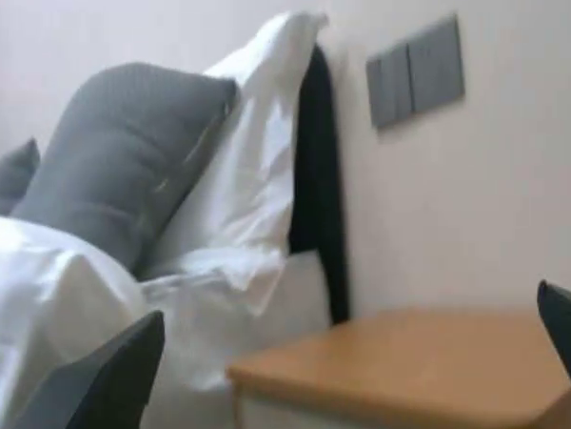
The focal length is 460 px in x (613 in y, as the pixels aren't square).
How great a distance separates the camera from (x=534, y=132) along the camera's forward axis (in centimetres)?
62.5

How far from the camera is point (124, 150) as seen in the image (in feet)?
2.489

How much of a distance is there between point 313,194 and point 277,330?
23.0cm

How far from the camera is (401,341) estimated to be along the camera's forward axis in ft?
1.860

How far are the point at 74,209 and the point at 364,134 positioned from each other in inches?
19.49

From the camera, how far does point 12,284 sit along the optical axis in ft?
1.361

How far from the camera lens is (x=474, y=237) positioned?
702 mm

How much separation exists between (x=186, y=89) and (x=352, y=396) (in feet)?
1.827

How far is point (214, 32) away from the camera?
1.213 m

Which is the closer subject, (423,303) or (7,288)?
(7,288)

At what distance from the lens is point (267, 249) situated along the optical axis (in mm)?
793

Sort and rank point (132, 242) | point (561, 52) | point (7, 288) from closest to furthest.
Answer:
point (7, 288), point (561, 52), point (132, 242)

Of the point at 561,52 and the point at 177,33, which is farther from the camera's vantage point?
the point at 177,33

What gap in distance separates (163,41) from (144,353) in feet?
4.617

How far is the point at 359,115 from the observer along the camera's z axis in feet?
2.838

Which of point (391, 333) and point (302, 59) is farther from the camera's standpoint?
point (302, 59)

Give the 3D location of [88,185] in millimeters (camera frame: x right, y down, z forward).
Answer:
(-300, -32, 734)

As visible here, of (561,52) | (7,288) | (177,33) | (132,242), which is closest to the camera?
(7,288)

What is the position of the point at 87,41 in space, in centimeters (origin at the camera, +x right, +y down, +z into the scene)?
(-77.6, -50.6, 191.4)

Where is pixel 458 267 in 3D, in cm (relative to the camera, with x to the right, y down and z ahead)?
(27.9, 6.4, 72.6)

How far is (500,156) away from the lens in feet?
2.178

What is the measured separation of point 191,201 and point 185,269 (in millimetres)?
100

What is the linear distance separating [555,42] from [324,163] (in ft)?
1.369
